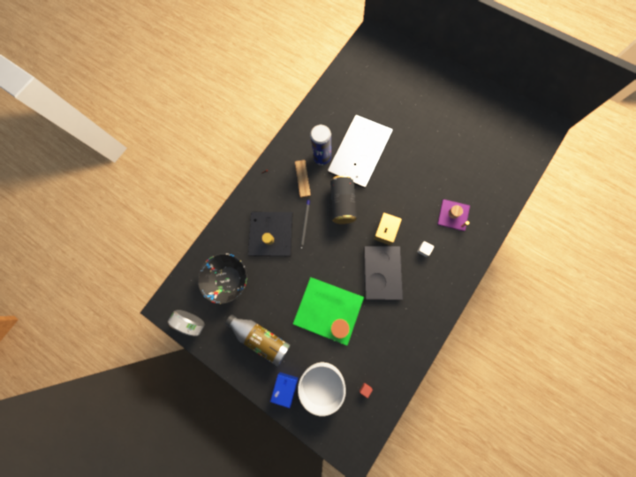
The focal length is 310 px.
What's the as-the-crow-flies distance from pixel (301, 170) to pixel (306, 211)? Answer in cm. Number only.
12.8
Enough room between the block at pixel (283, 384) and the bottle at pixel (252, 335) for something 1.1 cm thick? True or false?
True.
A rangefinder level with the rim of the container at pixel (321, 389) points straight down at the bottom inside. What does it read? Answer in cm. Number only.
5.0
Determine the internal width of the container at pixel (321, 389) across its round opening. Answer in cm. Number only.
10.8
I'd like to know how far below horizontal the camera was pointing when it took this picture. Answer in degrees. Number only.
77
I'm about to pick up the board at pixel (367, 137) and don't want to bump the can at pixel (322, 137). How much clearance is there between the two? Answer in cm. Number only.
1.0
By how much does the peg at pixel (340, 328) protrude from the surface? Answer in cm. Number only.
1.6
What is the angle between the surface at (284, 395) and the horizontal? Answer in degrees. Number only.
0
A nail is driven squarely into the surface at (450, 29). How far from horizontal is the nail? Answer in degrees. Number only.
0
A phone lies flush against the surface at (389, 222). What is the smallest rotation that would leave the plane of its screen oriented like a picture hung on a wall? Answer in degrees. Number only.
90
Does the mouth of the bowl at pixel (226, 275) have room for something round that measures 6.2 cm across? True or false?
True.
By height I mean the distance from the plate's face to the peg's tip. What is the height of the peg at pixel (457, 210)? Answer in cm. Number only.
2.6
